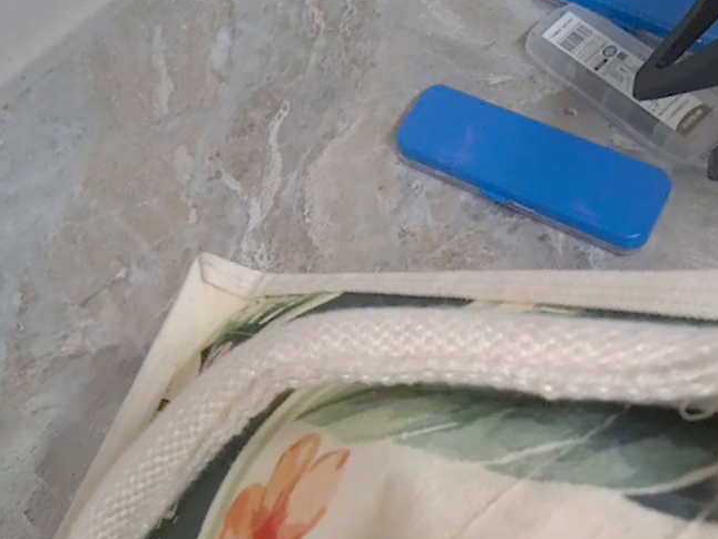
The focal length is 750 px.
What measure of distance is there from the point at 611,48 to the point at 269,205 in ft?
0.736

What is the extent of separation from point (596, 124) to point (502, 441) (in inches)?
15.20

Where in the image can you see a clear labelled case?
(601, 68)

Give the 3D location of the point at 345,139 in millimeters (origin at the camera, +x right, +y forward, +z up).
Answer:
(-6, 484, 70)

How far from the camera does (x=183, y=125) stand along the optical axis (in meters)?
0.513

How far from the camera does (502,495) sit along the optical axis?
10.0cm

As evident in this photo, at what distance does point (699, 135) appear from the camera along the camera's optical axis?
1.449 feet

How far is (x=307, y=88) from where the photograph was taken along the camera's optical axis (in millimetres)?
511

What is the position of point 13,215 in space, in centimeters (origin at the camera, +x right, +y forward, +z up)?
(-21.3, 49.9, 2.6)

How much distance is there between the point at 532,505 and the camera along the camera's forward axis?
9.6 centimetres

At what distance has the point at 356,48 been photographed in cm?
52.2

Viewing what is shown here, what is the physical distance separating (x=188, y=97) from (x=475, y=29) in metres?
0.192

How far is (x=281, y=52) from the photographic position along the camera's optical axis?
532mm

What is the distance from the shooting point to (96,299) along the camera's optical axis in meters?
0.454

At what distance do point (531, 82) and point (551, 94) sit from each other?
0.015m
